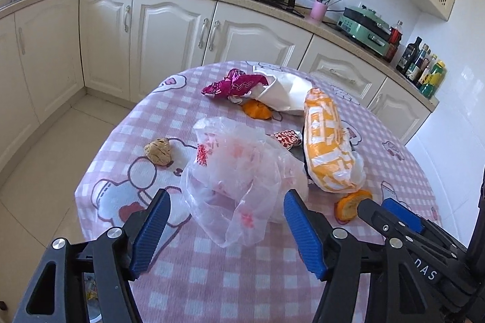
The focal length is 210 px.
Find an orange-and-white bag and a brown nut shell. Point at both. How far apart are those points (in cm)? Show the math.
Orange-and-white bag: at (327, 139), depth ~ 18.9 cm
Brown nut shell: at (158, 151), depth ~ 17.2 cm
Offset across the image ~ 15.9 cm
Depth offset = 18.9 - 17.2 = 1.7 cm
Straight-line distance = sqrt(offset across the image**2 + depth offset**2) = sqrt(15.9**2 + 1.7**2) = 16.0 cm
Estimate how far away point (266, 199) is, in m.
0.146
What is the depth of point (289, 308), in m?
0.112
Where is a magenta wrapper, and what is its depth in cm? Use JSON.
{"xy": [233, 86], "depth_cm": 24.8}
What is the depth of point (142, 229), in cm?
7.8
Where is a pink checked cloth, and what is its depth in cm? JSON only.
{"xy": [226, 290], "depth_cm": 11.7}
